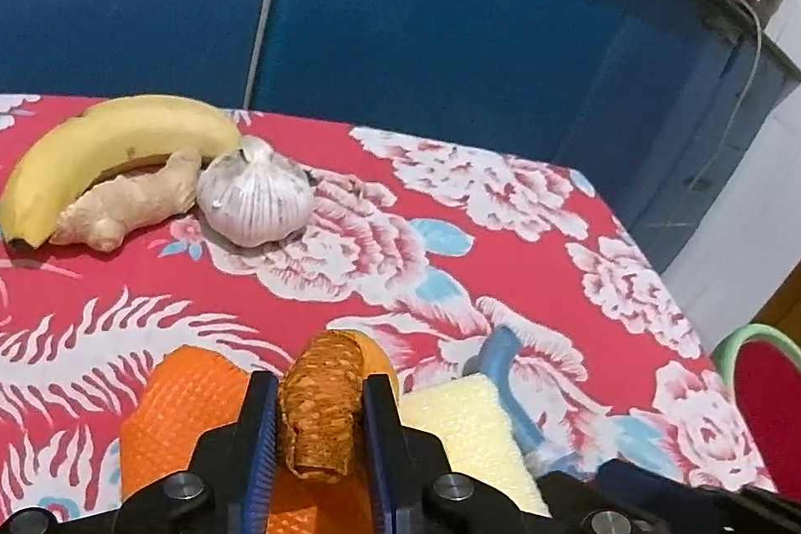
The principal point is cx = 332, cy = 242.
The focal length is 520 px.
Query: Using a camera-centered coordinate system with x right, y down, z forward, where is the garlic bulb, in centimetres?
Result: (-3.0, -2.3, 22.5)
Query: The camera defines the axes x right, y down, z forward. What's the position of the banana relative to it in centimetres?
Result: (-10.9, -5.0, 23.3)
